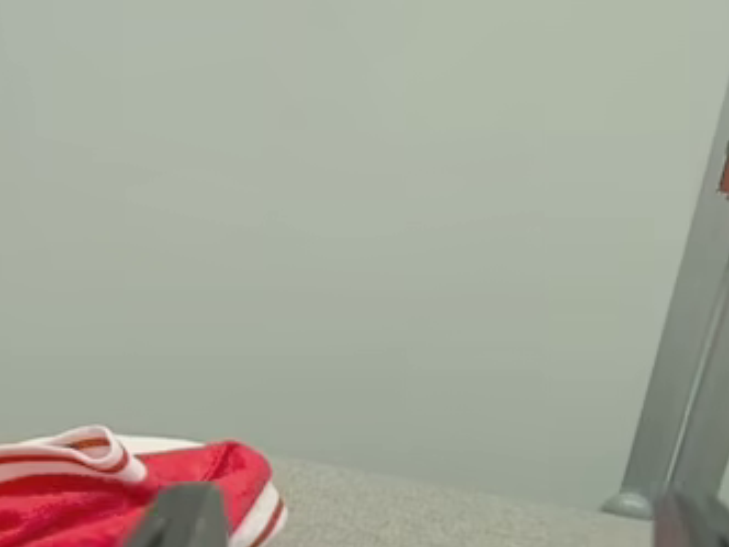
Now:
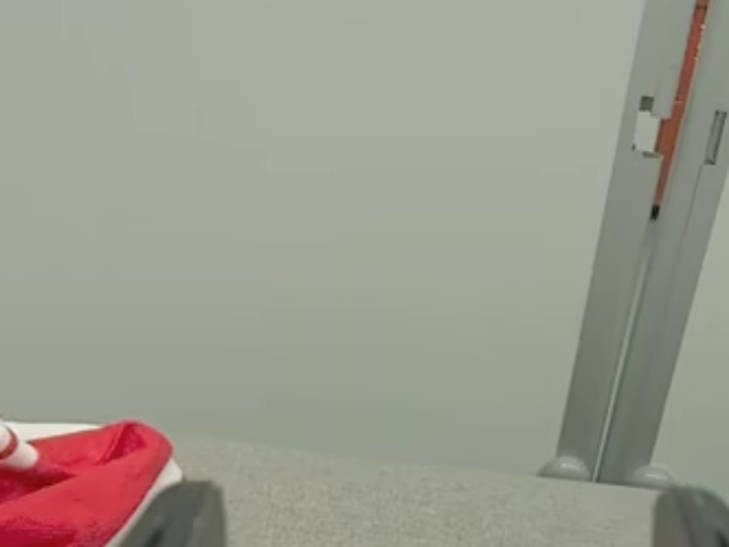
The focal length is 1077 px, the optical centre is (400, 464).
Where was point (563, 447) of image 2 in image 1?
[627, 483]
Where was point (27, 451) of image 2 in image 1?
[137, 466]
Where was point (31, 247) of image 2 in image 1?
[117, 258]
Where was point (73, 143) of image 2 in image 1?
[164, 159]
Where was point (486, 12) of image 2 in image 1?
[580, 49]
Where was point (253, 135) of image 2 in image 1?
[341, 159]
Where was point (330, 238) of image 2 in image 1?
[410, 264]
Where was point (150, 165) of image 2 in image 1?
[238, 184]
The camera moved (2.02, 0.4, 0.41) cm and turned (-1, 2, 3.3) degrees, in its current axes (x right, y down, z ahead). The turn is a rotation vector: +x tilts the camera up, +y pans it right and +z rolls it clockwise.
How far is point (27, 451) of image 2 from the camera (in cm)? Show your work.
Same point in image 1: (137, 466)
Lens distortion: small
Without the rotation = (137, 466) rotated by (1, -2, -3.3) degrees = (97, 464)
Disparity in x = 97 − 27 = 70 px
Pixels from centre = 97 − 400 = -303 px
Depth = (focal length × move right − pixels from centre × move ahead) ÷ disparity = (1077 × 2.02 − (-303) × 0.41) ÷ 70 = (2175.54 − (-124.23)) ÷ 70 = 2299.77 ÷ 70 = 32.9 cm
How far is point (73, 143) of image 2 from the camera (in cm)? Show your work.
Same point in image 1: (164, 159)
Lens distortion: small
Without the rotation = (164, 159) rotated by (1, -2, -3.3) degrees = (105, 151)
Disparity in x = 105 − 73 = 32 px
Pixels from centre = 105 − 400 = -295 px
Depth = (focal length × move right − pixels from centre × move ahead) ÷ disparity = (1077 × 2.02 − (-295) × 0.41) ÷ 32 = (2175.54 − (-120.95)) ÷ 32 = 2296.49 ÷ 32 = 71.8 cm
